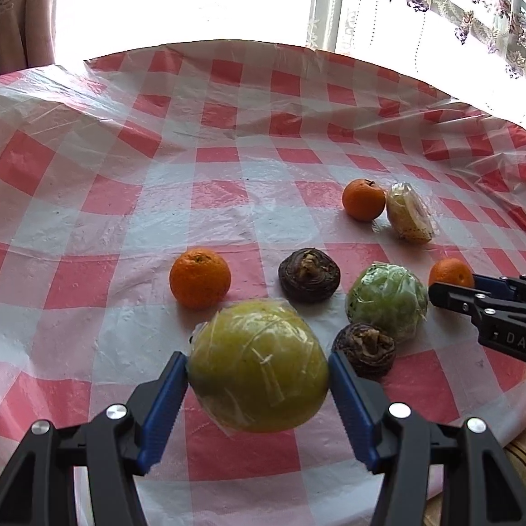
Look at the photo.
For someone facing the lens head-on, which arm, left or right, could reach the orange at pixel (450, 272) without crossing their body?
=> left
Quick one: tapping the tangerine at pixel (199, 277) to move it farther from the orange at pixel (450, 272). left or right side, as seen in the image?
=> right
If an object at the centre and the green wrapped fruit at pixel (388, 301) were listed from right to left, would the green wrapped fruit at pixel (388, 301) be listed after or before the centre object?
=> before
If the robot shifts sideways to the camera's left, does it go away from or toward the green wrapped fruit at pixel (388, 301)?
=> away from
